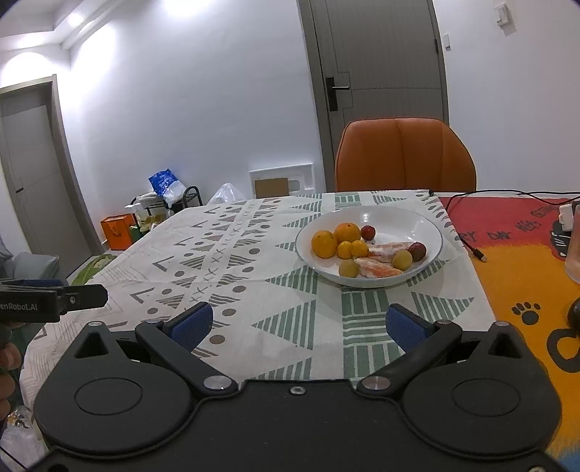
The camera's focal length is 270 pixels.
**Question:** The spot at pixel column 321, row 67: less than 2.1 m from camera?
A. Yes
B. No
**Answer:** A. Yes

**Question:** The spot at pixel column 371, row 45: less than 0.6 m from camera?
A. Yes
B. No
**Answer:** B. No

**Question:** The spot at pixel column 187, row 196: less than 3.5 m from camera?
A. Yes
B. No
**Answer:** A. Yes

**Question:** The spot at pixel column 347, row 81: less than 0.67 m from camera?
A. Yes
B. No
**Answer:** B. No

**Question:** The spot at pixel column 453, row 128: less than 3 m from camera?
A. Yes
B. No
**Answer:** A. Yes

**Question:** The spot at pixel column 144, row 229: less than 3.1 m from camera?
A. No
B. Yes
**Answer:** B. Yes

